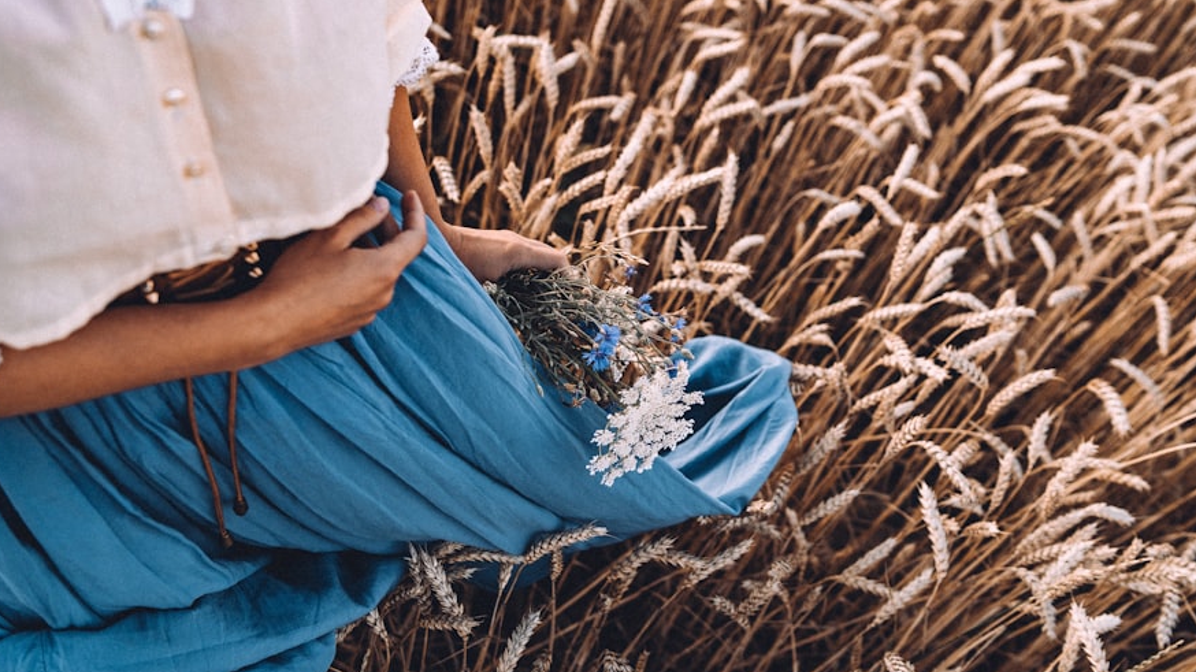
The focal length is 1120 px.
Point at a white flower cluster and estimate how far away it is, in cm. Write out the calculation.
Position in the image: (645, 423)
Edges: (597, 474), (687, 363)
Size in pixels = √((687 − 597)² + (474 − 363)²) = 143 px
Physical size ≈ 11.1 cm
Depth = focal length × physical size ÷ size in pixels = 1120 × 11.1 ÷ 143 = 86.9 cm
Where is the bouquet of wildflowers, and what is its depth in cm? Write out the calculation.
Position in the image: (606, 352)
Edges: (538, 270), (669, 448)
Size in pixels = √((669 − 538)² + (448 − 270)²) = 221 px
Physical size ≈ 18.8 cm
Depth = focal length × physical size ÷ size in pixels = 1120 × 18.8 ÷ 221 = 95.3 cm
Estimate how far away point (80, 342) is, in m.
0.69
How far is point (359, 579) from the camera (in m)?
0.93
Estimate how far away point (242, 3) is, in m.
0.68
